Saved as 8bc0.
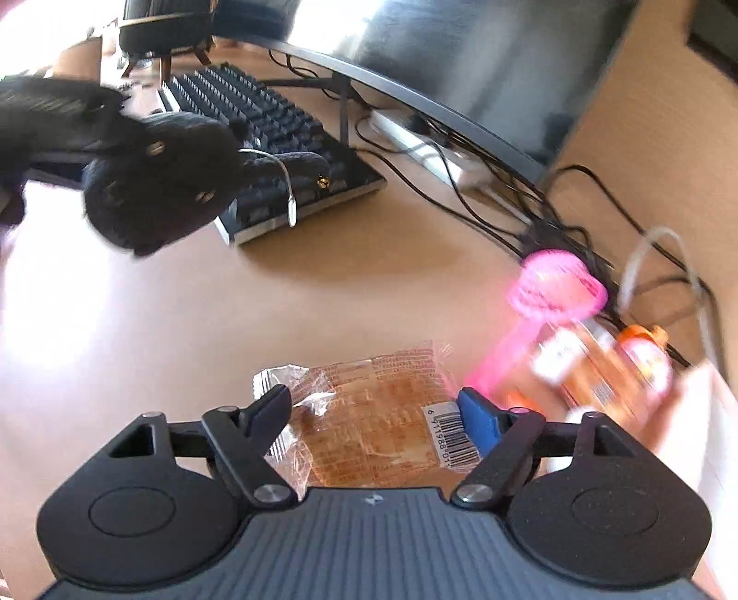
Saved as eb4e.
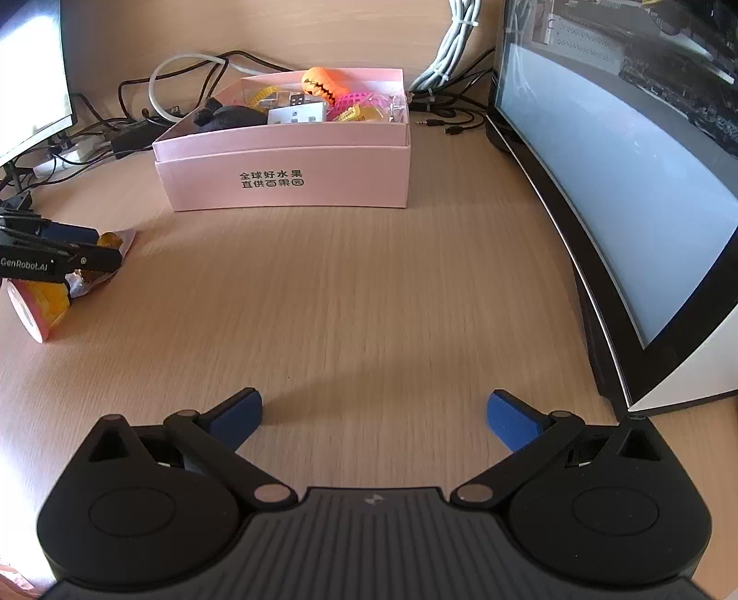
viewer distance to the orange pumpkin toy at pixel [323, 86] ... 30 centimetres.
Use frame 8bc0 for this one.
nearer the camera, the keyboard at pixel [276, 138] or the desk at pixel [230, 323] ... The desk.
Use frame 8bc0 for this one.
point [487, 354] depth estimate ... 24 centimetres.
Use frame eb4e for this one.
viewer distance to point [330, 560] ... 4 centimetres.
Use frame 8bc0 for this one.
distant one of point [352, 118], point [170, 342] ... Point [352, 118].
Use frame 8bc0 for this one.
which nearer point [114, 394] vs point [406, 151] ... Point [114, 394].
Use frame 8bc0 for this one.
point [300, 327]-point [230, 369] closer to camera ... Point [230, 369].
